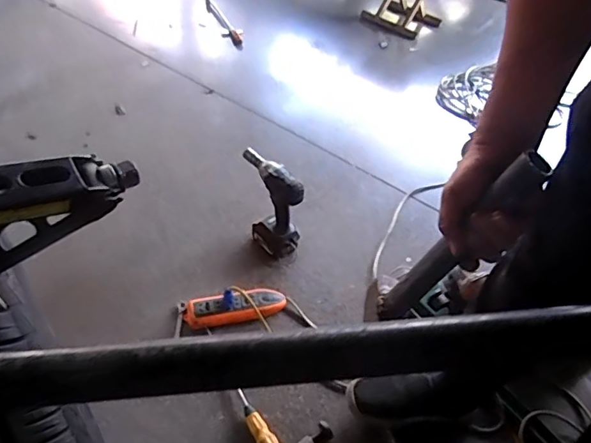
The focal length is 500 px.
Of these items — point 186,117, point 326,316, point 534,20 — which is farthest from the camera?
point 186,117

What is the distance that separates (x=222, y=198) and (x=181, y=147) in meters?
0.35

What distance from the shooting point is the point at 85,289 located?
1.18 m

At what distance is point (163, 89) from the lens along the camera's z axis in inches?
72.20

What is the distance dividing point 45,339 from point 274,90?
66.34 inches

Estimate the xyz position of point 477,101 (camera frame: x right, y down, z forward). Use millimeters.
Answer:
(722, -475, 1963)

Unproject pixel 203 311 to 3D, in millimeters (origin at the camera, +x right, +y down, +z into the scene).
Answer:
(-208, 205, 1138)

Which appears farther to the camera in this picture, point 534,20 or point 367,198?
point 367,198

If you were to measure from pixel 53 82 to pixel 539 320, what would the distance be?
165.6cm

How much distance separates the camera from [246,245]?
133.3 cm

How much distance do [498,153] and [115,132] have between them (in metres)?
1.44

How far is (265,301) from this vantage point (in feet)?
3.85

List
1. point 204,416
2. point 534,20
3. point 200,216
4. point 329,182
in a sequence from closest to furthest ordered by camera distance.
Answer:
point 534,20, point 204,416, point 200,216, point 329,182

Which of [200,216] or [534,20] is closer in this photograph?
[534,20]

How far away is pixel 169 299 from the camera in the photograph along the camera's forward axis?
1.21m

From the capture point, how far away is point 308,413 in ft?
3.32

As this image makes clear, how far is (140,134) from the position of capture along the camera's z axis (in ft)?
5.51

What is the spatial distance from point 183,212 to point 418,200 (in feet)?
2.29

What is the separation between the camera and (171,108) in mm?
1763

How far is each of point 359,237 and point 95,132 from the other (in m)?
0.94

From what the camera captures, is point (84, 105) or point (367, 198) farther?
point (84, 105)

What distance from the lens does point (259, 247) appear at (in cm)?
133.2

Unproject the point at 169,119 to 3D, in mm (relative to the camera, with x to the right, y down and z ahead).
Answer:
(-435, -355, 1740)
